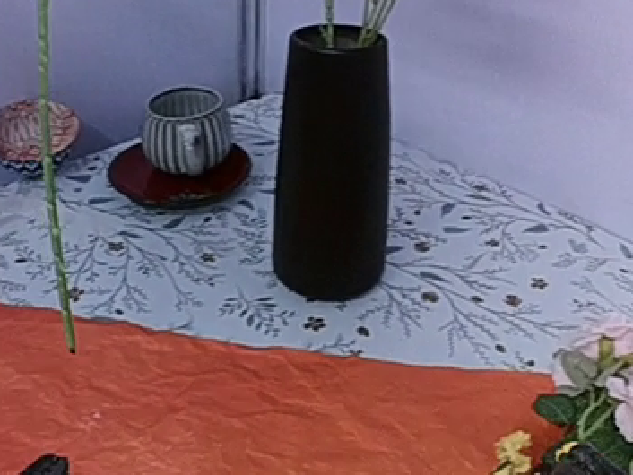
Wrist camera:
**Question:** Going by the picture, should the red saucer located at <133, 176> be shifted right or left to make it more off-centre?
A) left
B) right
**Answer:** A)

**Question:** Placing a thin print of this photo face up on a lightbox and looking down, which side would the white mug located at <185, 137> appear on: left or right?
A) right
B) left
**Answer:** B)

**Question:** Which way should I push the white mug to get it farther from the black vase: right or left, from the camera's view?
A) left
B) right
**Answer:** A)

**Question:** In the picture, is moving to the red saucer located at <133, 176> from the centre a move away from or towards the left edge?
A) towards
B) away from
**Answer:** A)

